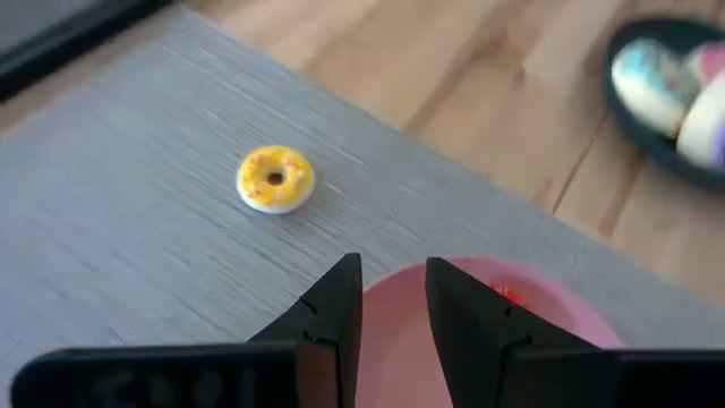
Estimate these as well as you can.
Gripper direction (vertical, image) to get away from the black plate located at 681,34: down.
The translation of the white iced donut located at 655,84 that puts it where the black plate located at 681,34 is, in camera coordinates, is 7.3 cm to the right, 7.0 cm up and 6.0 cm forward.
